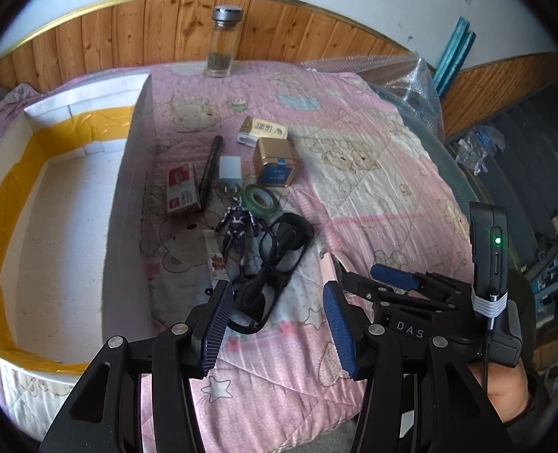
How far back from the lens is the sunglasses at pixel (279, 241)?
0.254 meters
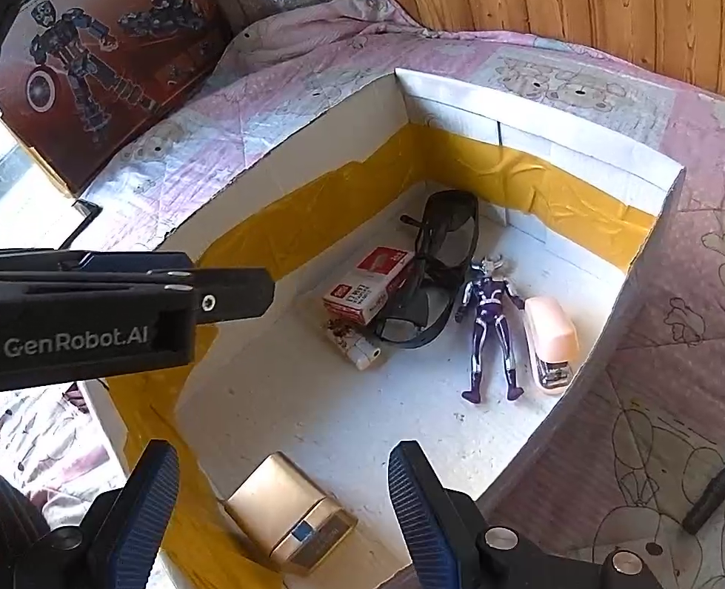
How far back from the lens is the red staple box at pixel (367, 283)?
0.320 meters
